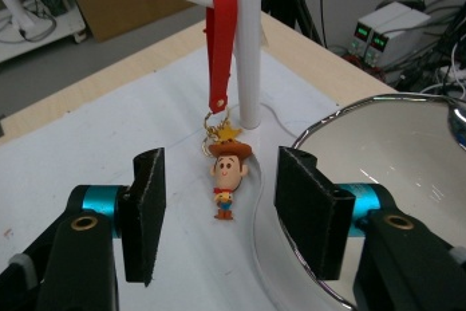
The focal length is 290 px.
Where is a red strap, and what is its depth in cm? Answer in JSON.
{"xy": [221, 15], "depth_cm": 19.6}
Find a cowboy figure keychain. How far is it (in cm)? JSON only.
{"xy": [229, 150], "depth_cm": 26.5}
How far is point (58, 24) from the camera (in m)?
1.69
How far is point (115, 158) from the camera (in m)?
0.32
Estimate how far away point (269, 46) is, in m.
0.39
